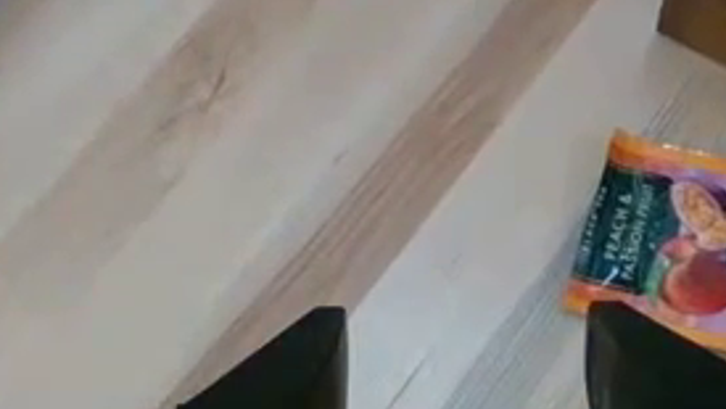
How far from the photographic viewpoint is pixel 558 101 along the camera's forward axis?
1.012 ft

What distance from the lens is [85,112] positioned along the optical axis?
1.130 feet

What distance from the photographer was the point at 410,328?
28.9 centimetres

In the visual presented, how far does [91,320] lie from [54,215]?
0.047 m

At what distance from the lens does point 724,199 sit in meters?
0.278

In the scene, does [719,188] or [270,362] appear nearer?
[270,362]

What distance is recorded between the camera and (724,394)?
0.251ft

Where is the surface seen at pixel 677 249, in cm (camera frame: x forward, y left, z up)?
(27.5, -10.3, -1.5)

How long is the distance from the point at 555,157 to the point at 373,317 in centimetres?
8.5

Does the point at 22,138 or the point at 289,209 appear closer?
the point at 289,209

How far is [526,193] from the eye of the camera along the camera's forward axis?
298mm

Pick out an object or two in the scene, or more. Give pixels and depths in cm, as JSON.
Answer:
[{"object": "red tea bag", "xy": [706, 246], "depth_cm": 27.3}]

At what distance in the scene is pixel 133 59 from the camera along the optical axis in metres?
0.350

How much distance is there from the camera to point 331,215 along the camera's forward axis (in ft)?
1.014

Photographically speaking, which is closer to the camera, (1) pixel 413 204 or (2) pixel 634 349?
(2) pixel 634 349

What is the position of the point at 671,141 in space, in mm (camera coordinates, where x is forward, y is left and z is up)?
(295, -108, 22)

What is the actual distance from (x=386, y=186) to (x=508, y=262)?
2.05 inches

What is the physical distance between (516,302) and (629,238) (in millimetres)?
43
